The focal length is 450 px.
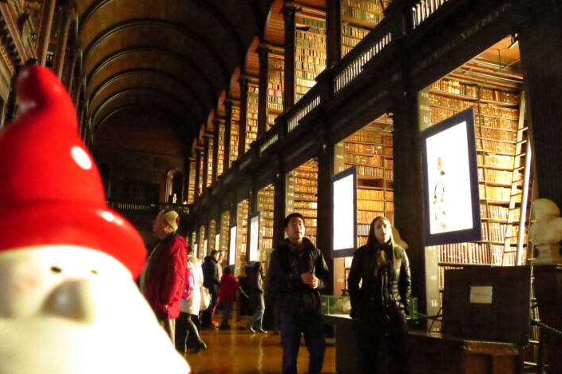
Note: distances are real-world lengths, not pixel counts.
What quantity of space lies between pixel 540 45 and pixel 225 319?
19.0 feet

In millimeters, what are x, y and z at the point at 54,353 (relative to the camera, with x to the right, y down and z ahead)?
(-230, 169, 450)

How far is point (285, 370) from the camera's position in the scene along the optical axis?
2.58 metres

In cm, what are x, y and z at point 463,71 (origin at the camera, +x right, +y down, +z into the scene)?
(229, -145, 569)

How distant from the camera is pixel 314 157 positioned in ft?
23.4

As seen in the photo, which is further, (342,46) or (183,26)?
(183,26)

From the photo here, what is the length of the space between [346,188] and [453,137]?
1.87 meters

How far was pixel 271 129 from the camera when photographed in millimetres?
9014

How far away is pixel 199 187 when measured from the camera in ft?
59.9

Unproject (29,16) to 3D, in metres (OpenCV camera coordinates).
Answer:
(-3.45, -2.34, 6.09)

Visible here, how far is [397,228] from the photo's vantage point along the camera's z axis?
4.69 metres

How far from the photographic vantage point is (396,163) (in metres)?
4.85

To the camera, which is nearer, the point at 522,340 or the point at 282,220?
the point at 522,340

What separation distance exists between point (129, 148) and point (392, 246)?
1877 cm

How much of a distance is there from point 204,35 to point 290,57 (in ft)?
20.6

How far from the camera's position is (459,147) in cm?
376

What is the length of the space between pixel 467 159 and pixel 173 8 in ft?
38.3

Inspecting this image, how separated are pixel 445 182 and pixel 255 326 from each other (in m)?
4.38

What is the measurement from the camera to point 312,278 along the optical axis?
8.46 ft

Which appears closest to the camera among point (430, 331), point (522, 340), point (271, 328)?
point (522, 340)

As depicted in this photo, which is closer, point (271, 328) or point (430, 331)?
point (430, 331)

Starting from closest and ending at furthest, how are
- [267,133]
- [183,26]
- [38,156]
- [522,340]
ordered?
[38,156]
[522,340]
[267,133]
[183,26]

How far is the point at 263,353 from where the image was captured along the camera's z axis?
481 centimetres
